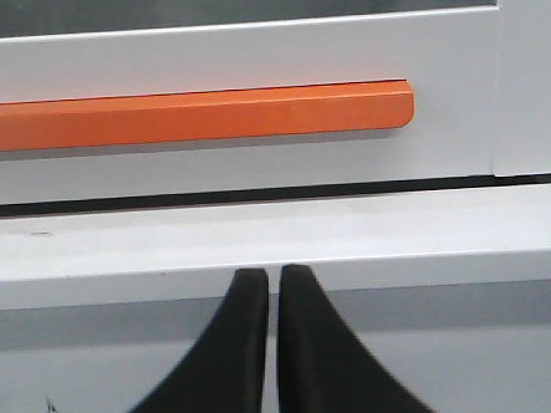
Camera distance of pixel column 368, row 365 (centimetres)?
From the viewpoint of this photo, pixel column 368, row 365 is 8.5 centimetres away.
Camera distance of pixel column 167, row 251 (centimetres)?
From the viewpoint of this photo, pixel column 167, row 251 is 35.5 centimetres away.
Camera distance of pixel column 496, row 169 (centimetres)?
From the viewpoint of this photo, pixel column 496, row 169 is 38.8 centimetres away.
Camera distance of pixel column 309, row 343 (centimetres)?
From the viewpoint of this photo, pixel column 309, row 343 is 8.9 centimetres away.
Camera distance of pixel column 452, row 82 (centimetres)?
From the viewpoint of this photo, pixel column 452, row 82 is 36.2 centimetres away.
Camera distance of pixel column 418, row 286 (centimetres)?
From the viewpoint of this photo, pixel column 418, row 286 is 35.9 centimetres away.
